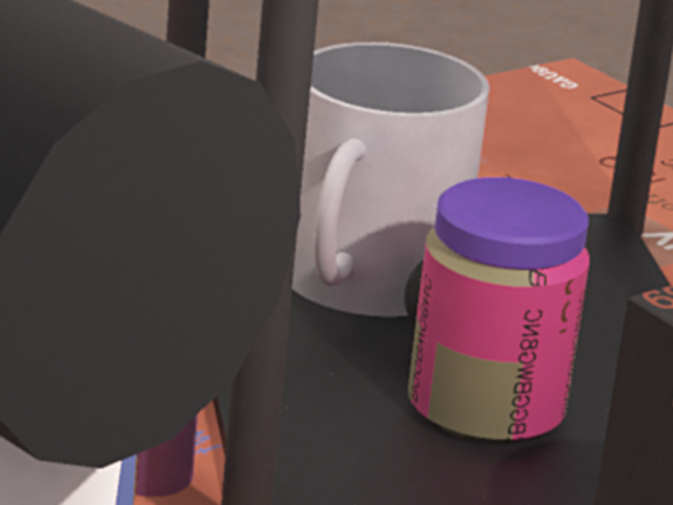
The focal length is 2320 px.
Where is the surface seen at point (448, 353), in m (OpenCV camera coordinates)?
(0.047, 0.043, 0.977)

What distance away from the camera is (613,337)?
3.586 feet

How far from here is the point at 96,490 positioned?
0.475 metres

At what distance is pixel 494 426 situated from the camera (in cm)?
98.3

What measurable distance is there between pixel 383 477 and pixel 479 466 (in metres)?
0.043

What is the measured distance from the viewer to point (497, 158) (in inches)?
51.02

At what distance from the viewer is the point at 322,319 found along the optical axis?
1.082 meters

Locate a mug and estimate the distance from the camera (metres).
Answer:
[380, 167], 1.057 metres

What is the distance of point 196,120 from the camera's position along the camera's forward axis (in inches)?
17.11

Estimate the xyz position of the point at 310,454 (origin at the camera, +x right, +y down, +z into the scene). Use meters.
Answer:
(-0.011, 0.085, 0.971)

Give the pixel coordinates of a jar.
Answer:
(499,310)

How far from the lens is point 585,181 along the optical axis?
4.195 ft

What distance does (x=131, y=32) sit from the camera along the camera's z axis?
0.439 meters
